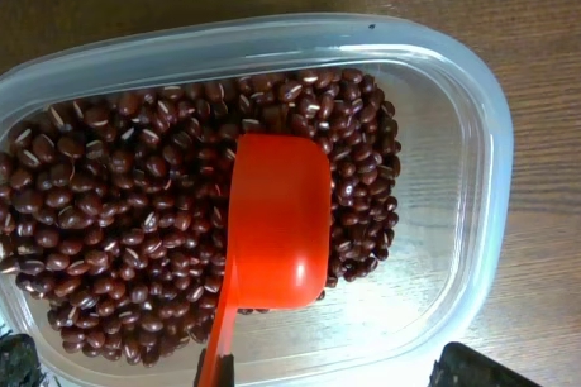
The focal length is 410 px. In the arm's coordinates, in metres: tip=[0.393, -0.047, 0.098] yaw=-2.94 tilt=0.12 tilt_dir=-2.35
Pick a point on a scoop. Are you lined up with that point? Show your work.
Scoop: pixel (275, 278)
Going straight down, the gripper lands at: (232, 288)
Gap right in the image ≈ 0.013 m
Gap up in the image ≈ 0.003 m
Image right, in the arm's axes = (cos(yaw), sin(yaw)) = (cos(-2.94), sin(-2.94)) = (-0.980, -0.200)
Image up, in the arm's axes = (-sin(yaw), cos(yaw)) = (0.200, -0.980)
Move = gap right * image right + gap up * image up = 0.013 * (-0.980, -0.200) + 0.003 * (0.200, -0.980) = (-0.012, -0.006) m
Target = tip + move = (0.393, -0.047) + (-0.012, -0.006) = (0.381, -0.053) m
Length of the move = sqrt((-0.012)^2 + (-0.006)^2) = 0.013 m
Lined up (within 0.02 m)? 0.013 < 0.02, so yes
